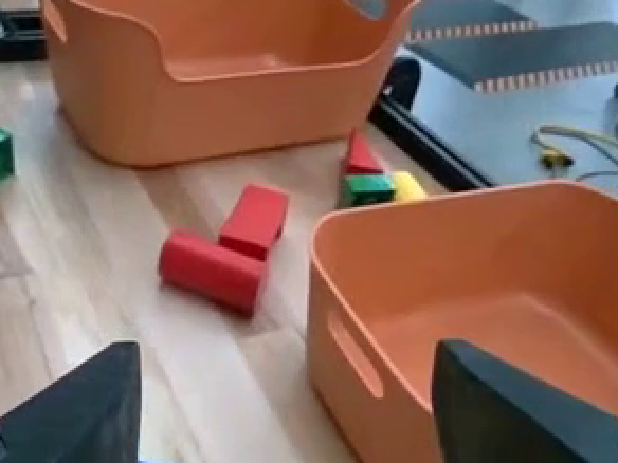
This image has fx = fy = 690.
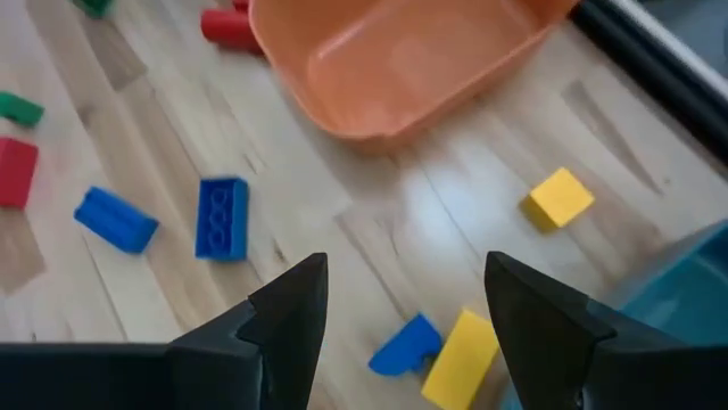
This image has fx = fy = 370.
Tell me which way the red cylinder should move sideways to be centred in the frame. Right.
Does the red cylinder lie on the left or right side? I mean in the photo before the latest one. Left.
